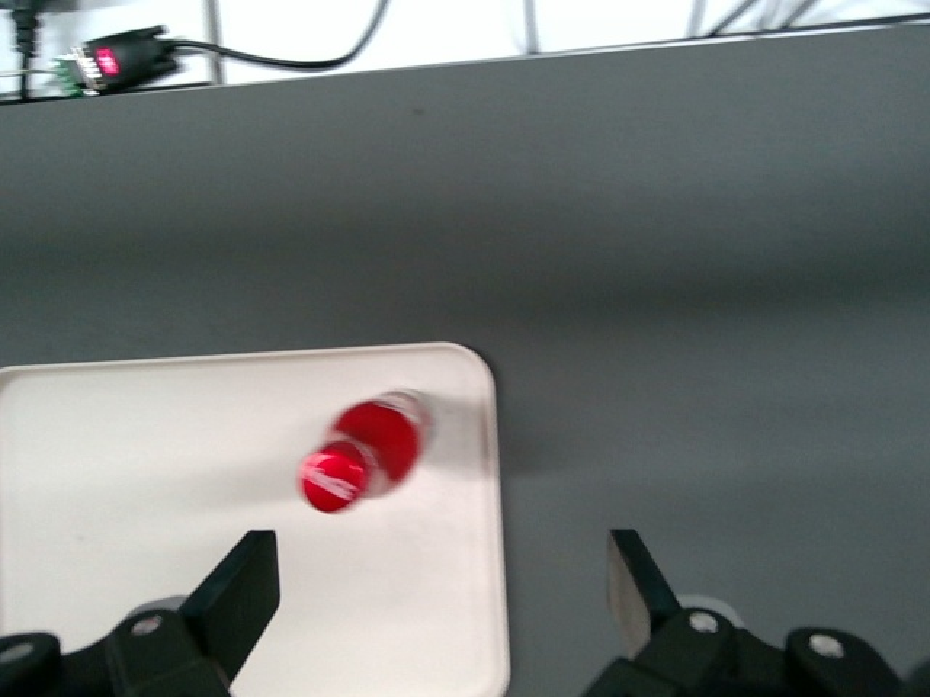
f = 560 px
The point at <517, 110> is 0 cm above the tabletop.
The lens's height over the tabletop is 41 cm.
